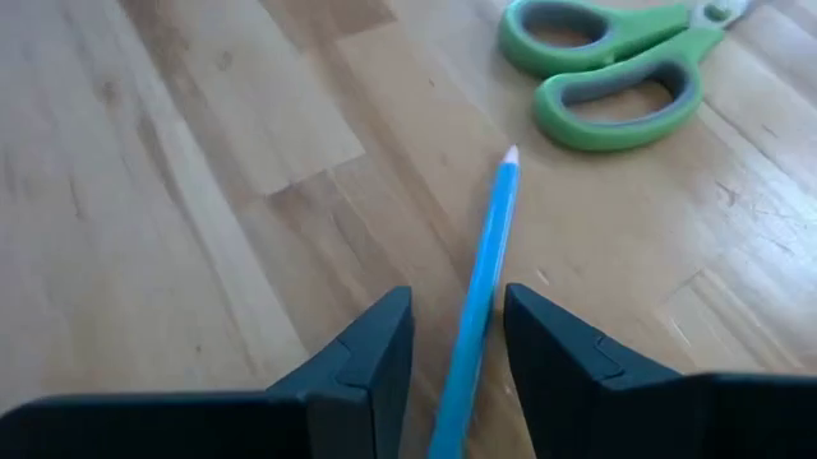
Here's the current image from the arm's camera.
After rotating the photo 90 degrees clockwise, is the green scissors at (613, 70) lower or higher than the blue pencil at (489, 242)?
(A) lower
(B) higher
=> A
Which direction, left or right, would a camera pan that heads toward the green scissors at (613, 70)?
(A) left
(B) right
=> B
